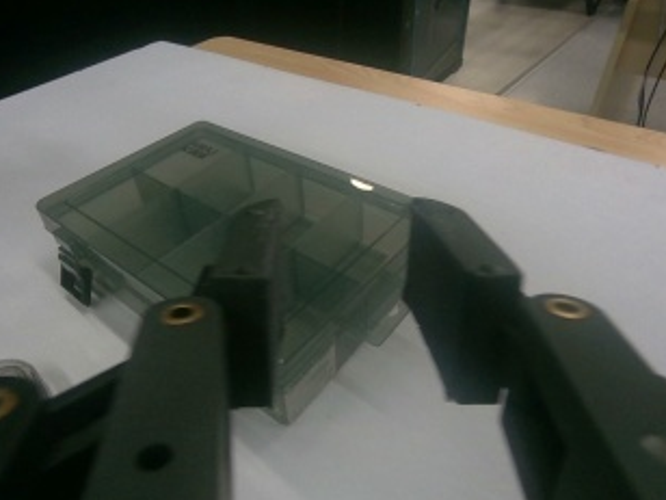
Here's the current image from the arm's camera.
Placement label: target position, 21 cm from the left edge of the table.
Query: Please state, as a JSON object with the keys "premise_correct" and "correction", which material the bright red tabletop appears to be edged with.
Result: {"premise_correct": false, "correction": "The tabletop is not bright red; it is white or pale grey, with a wood-coloured edge."}
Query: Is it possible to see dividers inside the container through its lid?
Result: Yes, it is.
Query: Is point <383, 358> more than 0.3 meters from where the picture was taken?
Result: no
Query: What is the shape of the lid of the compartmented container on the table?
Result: Rectangular with rounded corners.
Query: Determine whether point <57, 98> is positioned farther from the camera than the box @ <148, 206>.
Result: yes
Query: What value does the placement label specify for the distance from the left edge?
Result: 21 cm.
